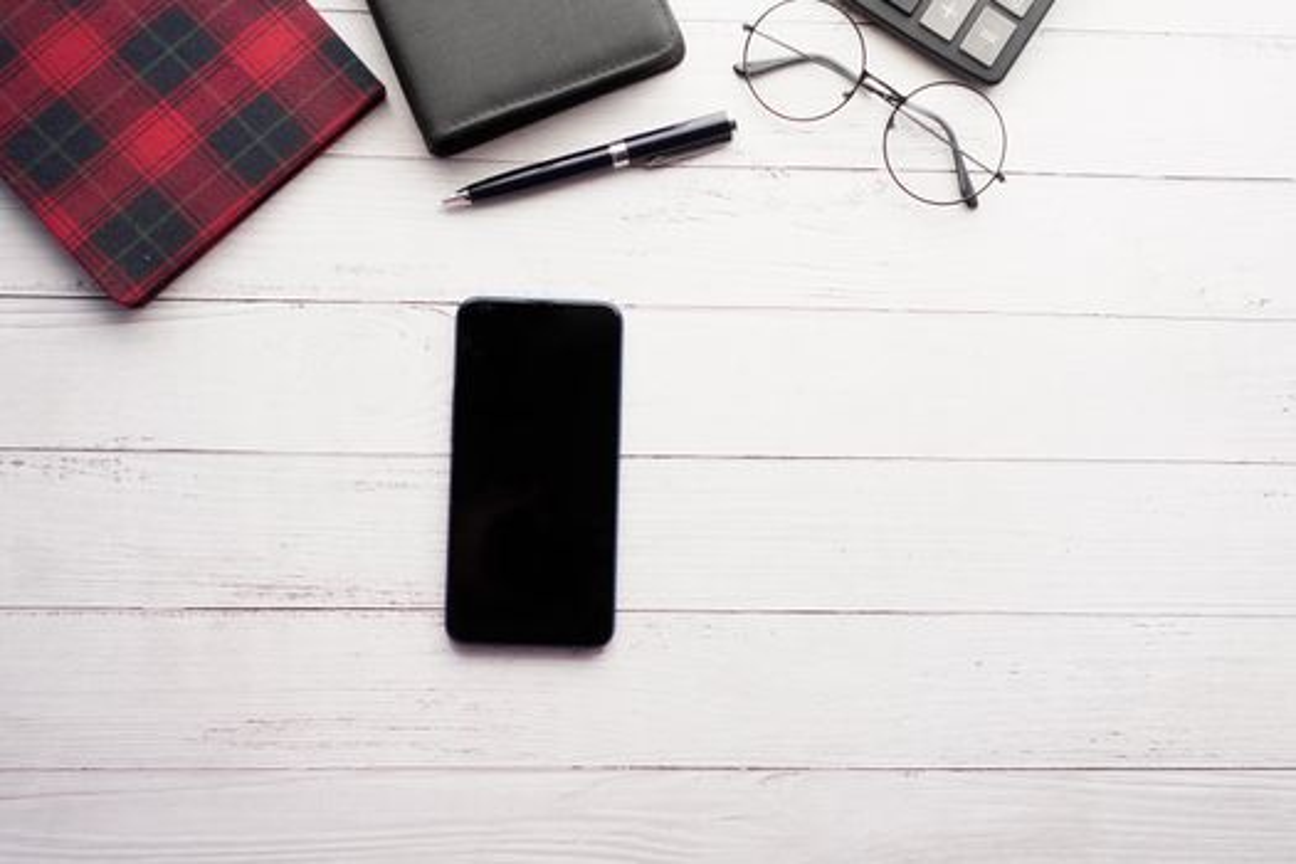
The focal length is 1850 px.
[INFO] true-size winner the pen barrel at pixel (541, 174) vs the black ballpoint pen at pixel (606, 159): the black ballpoint pen
[INFO] the smartphone at pixel (534, 472) grasp width: 7.4 cm
[INFO] the round eyeglass lens at pixel (946, 144) depth (from camera): 84.5 cm
[INFO] max dimension of the smartphone at pixel (534, 472): 15.2 cm
[INFO] the round eyeglass lens at pixel (946, 144) est. width: 5.5 cm
[INFO] the pen barrel at pixel (541, 174) grip opening: 0.9 cm
